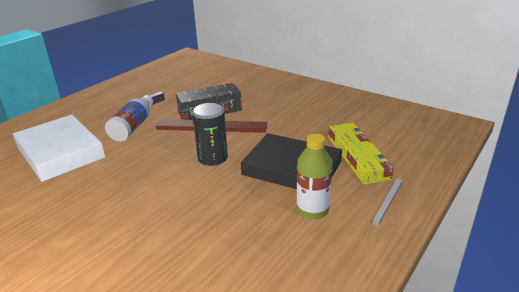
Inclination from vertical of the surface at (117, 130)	0°
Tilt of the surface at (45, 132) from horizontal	0°
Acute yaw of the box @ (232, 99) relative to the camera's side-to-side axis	21°
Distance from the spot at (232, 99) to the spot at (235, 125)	9 cm
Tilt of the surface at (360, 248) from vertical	90°
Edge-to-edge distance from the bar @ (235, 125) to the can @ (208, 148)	9 cm
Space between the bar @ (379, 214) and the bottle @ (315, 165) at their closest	8 cm
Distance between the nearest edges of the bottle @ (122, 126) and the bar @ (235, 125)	3 cm
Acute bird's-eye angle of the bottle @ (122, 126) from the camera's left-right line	76°
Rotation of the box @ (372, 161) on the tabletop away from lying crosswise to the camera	76°
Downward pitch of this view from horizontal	32°
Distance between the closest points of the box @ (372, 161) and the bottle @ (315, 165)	10 cm
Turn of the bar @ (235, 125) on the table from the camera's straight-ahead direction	83°
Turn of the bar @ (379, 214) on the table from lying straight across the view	59°
